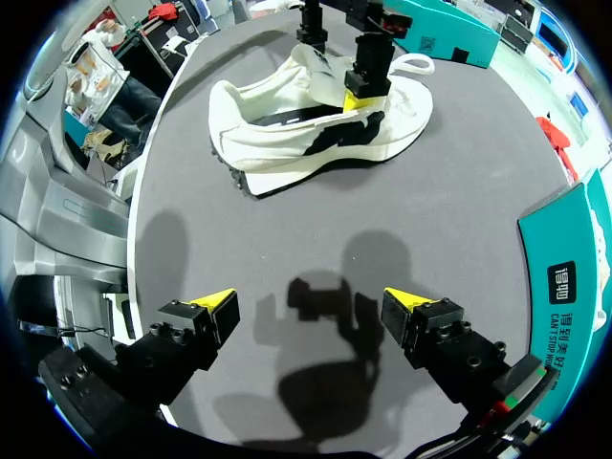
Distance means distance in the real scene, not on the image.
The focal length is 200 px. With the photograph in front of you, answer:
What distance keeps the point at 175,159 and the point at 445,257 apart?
17.14 inches

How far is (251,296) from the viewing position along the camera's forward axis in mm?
210

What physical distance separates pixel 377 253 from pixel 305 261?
0.08 m

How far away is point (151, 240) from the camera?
256mm

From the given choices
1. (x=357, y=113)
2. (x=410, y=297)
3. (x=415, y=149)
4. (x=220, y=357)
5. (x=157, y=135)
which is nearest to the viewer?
(x=410, y=297)

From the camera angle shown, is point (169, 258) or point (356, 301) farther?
point (169, 258)

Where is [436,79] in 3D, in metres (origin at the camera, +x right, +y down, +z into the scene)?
(0.256, -0.281, 0.269)

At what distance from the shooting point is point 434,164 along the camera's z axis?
22.1 cm

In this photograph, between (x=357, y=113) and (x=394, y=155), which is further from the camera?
(x=394, y=155)

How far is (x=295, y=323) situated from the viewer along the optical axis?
0.640 feet

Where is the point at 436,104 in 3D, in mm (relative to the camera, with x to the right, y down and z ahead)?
(217, -196, 250)

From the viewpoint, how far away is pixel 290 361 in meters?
0.18

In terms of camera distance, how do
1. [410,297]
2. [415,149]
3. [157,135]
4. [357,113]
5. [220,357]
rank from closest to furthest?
[410,297] < [357,113] < [220,357] < [415,149] < [157,135]

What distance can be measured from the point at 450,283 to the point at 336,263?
0.14 meters

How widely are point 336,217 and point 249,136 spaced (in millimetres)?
125

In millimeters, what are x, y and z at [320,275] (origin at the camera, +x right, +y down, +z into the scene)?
(13, 58, 206)

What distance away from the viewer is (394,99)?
0.20m

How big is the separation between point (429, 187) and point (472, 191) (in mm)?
71

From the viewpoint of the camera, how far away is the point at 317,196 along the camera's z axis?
23.2cm

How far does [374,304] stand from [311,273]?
0.246 ft

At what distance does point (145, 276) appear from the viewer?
240 millimetres

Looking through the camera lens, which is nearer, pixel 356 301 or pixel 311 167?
pixel 356 301

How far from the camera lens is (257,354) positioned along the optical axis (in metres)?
0.19
